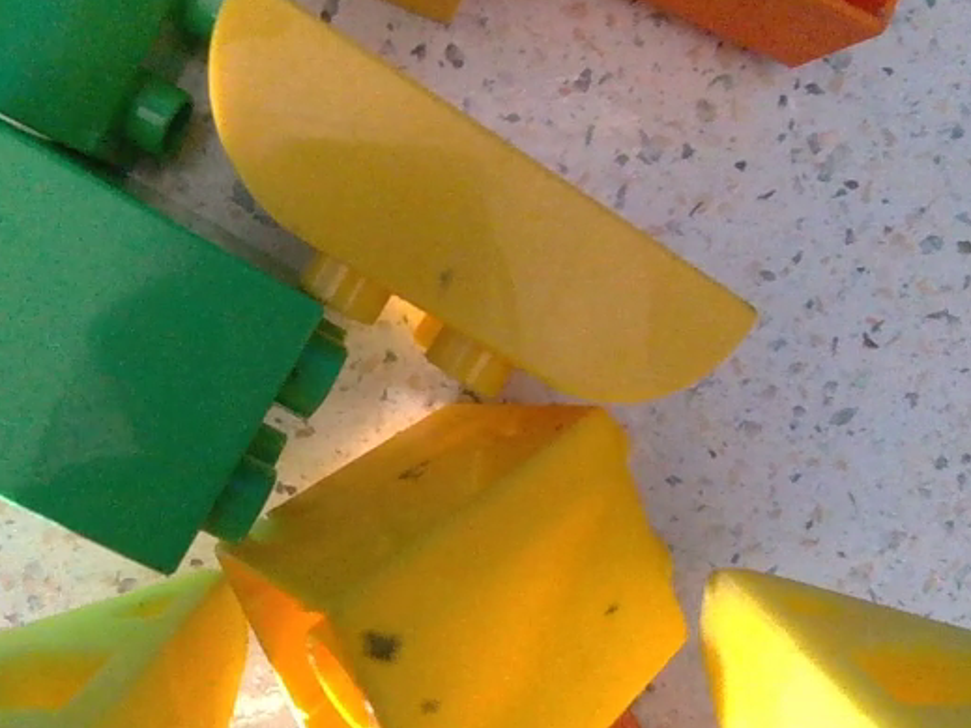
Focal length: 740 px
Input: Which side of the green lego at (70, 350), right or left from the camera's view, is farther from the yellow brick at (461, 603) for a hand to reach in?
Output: left
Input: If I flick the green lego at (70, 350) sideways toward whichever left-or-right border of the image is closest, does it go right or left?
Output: left
